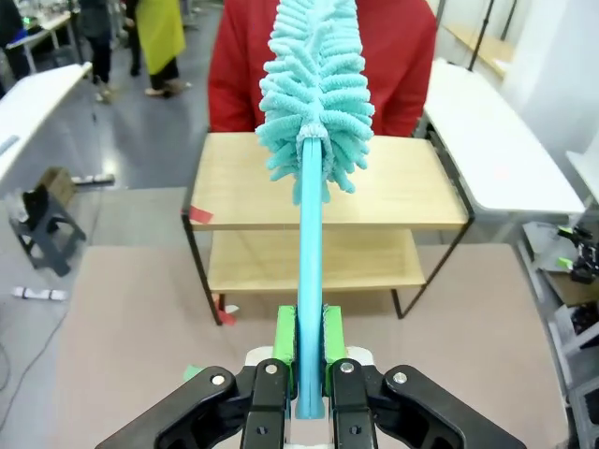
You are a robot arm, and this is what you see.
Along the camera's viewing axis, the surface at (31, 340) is 1357 mm out.
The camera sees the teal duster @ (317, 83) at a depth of 165 mm.
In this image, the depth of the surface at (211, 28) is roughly 4180 mm.
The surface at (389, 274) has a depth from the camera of 611 mm.
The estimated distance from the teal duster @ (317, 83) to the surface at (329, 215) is 294 mm.
